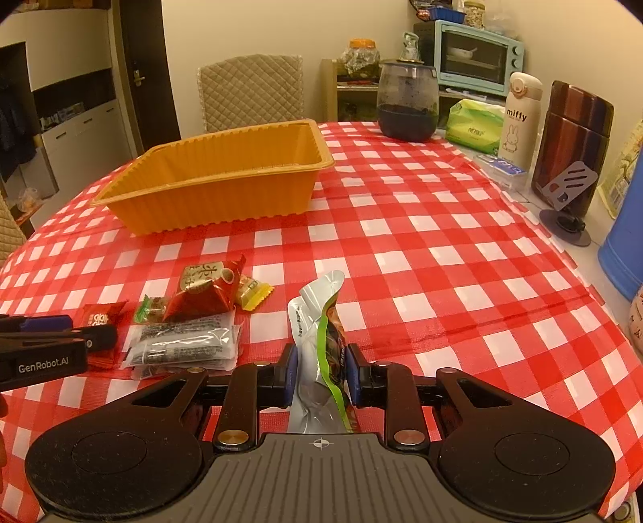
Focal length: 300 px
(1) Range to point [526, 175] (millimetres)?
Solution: It's 370 mm away.
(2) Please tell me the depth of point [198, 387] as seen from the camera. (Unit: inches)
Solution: 3.1 in from the camera.
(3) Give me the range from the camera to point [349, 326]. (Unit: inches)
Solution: 8.3 in, roughly.
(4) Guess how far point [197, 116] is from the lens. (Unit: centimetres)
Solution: About 122.9 cm.
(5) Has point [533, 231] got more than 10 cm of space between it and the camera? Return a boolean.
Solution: true
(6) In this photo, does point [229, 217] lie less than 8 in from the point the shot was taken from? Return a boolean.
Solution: false
